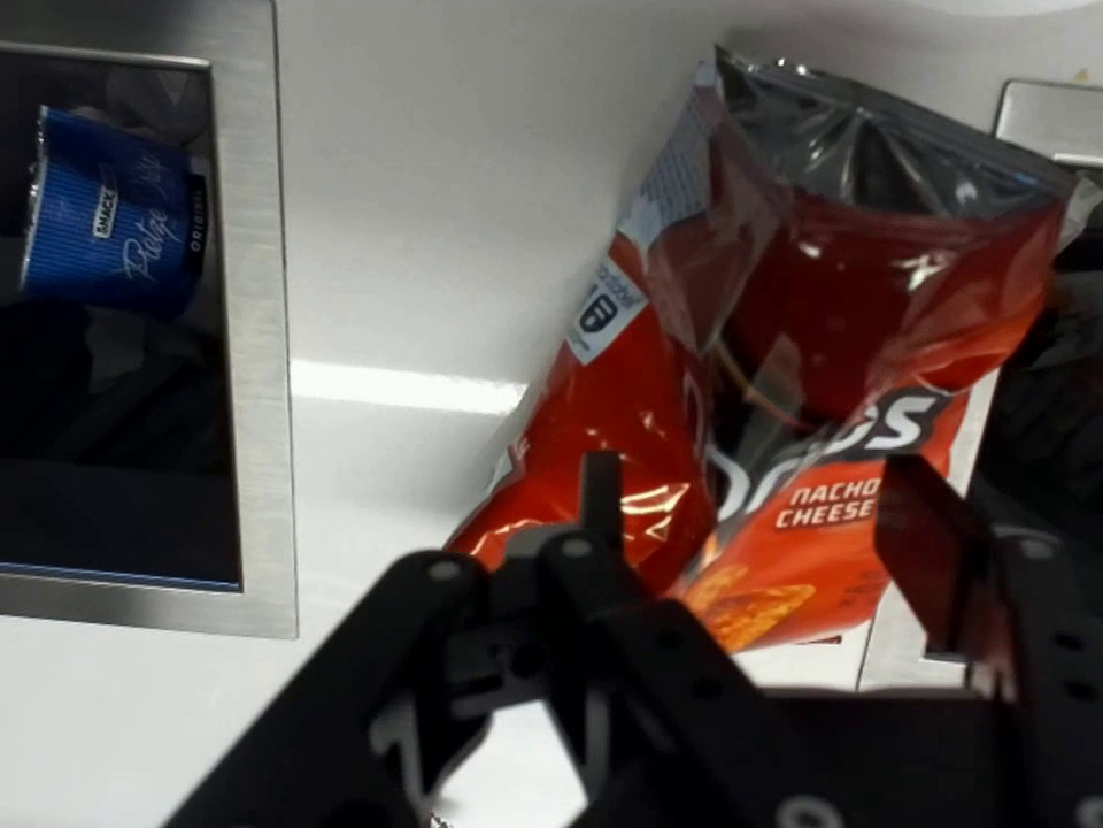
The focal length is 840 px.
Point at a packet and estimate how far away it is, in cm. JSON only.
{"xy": [820, 285], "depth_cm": 14.1}
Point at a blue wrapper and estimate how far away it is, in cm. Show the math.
Pixel: (121, 208)
Edge pixels: (104, 306), (130, 134)
Size in the image = sqrt((130 - 104)^2 + (306 - 134)^2) = 174 px
Actual size: about 9.5 cm
Distance = focal length * actual size / size in the image = 840 * 9.5 / 174 = 45.9 cm
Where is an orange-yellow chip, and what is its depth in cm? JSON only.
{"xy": [743, 616], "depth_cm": 21.0}
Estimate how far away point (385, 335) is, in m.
0.239
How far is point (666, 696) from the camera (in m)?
0.086
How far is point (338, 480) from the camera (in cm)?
25.4
